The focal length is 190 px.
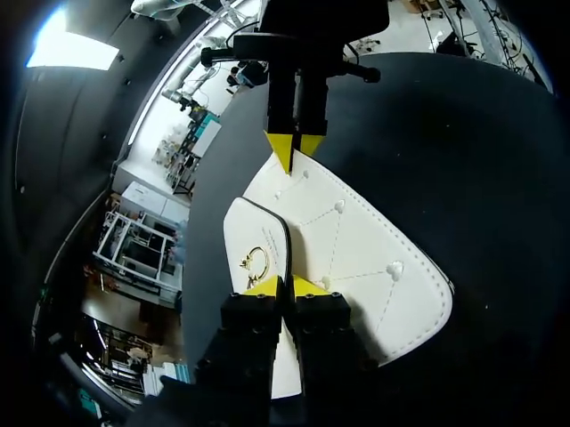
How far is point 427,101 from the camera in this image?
121 mm

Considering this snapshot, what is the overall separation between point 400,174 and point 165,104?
5.893 m

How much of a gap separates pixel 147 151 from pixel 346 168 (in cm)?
617.6

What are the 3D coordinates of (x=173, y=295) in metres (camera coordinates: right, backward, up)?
(-2.073, -2.806, -1.565)

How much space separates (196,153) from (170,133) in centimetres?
426.6

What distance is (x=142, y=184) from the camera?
4.185 meters

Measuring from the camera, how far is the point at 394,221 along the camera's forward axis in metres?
0.121

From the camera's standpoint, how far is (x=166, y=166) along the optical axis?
4796 mm

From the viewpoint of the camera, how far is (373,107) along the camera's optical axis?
17.9 cm

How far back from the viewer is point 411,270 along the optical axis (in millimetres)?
73

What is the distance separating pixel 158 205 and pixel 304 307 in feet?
16.605

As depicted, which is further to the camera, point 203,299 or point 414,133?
point 203,299

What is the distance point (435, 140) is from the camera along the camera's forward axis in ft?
0.359

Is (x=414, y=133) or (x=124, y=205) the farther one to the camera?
(x=124, y=205)

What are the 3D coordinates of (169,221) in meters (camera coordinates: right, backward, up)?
(-2.746, -3.901, -0.245)

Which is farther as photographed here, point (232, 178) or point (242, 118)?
point (242, 118)

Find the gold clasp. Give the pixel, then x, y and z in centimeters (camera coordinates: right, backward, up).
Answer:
(256, 260), at (-2.1, -13.6, -3.6)

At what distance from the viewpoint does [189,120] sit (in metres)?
4.299
